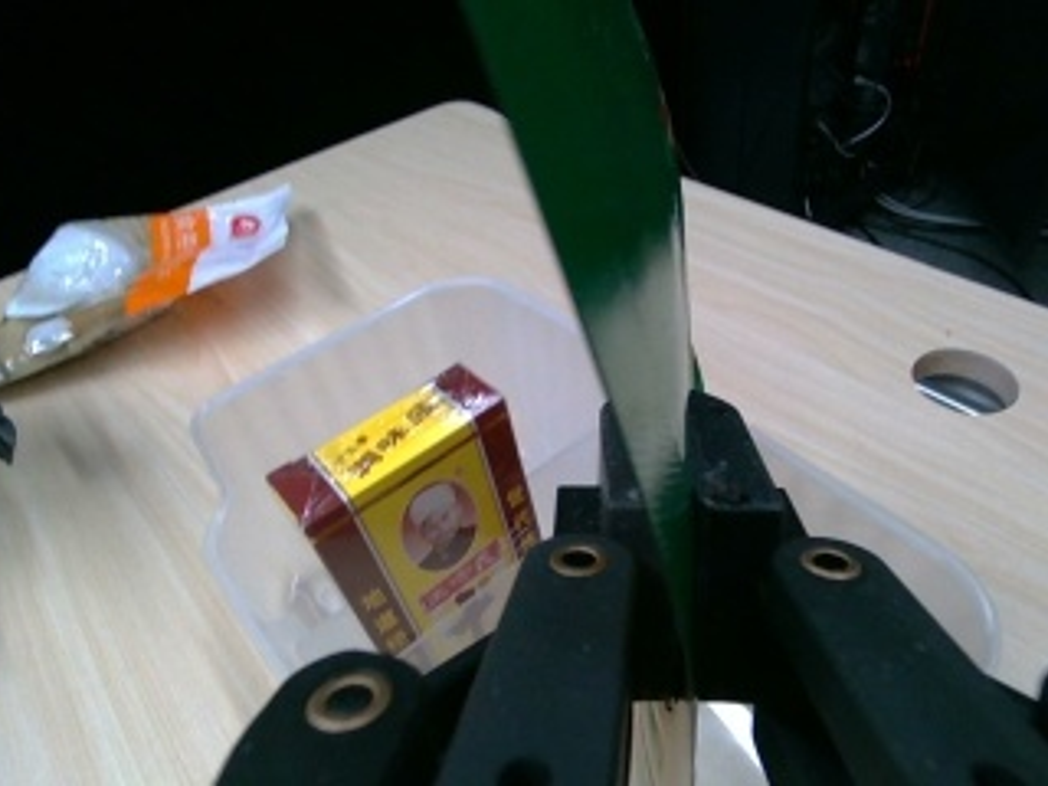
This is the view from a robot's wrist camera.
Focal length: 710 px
Find the true width of the box at (407, 499). In centimeters, please. 5.6
What is the depth value of the box at (407, 499)? In centimeters, please. 17.9
